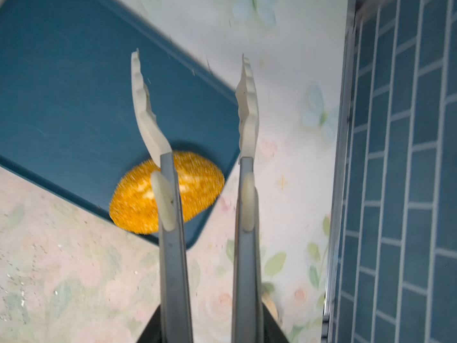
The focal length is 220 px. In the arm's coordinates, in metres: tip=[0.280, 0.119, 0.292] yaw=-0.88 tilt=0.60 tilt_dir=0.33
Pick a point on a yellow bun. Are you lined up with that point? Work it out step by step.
Yellow bun: at (133, 209)
Where the gripper would land if it went straight down: (166, 237)
Error right in the image ≈ -0.048 m
Error up in the image ≈ 0.042 m
Image right, in the arm's axes = (cos(yaw), sin(yaw)) = (cos(-0.88), sin(-0.88)) = (0.637, -0.771)
Image up, in the arm's axes = (-sin(yaw), cos(yaw)) = (0.771, 0.637)
Move = error right × image right + error up × image up = -0.048 × (0.637, -0.771) + 0.042 × (0.771, 0.637) = (0.002, 0.064) m
New position = tip + move = (0.280, 0.119) + (0.002, 0.064) = (0.282, 0.183) m
Length of the move = √(0.002² + 0.064²) = 0.064 m
Lined up (within 0.02 m)? 0.064 ≥ 0.02, so no
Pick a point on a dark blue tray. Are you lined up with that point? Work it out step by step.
Dark blue tray: at (32, 102)
Where the gripper would land if it went straight down: (166, 237)
Error right in the image ≈ -0.187 m
Error up in the image ≈ 0.180 m
Image right, in the arm's axes = (cos(yaw), sin(yaw)) = (cos(-0.88), sin(-0.88)) = (0.637, -0.771)
Image up, in the arm's axes = (-sin(yaw), cos(yaw)) = (0.771, 0.637)
Move = error right × image right + error up × image up = -0.187 × (0.637, -0.771) + 0.180 × (0.771, 0.637) = (0.020, 0.259) m
New position = tip + move = (0.280, 0.119) + (0.020, 0.259) = (0.300, 0.378) m
Length of the move = √(0.020² + 0.259²) = 0.260 m
Lined up (within 0.02 m)? 0.260 ≥ 0.02, so no
